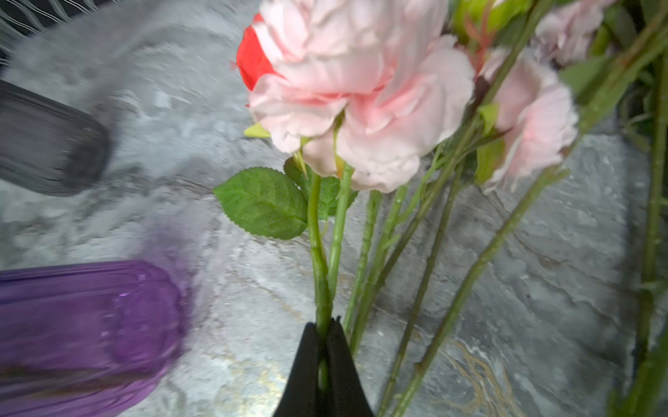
Facing the lens head-on, would the pink bloom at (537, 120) be off to your right or left?
(A) right
(B) left
=> B
To close the horizontal gap between the pink bloom and the gripper by moving only the pink bloom, should it be shifted left or right?
(A) right
(B) left
=> B
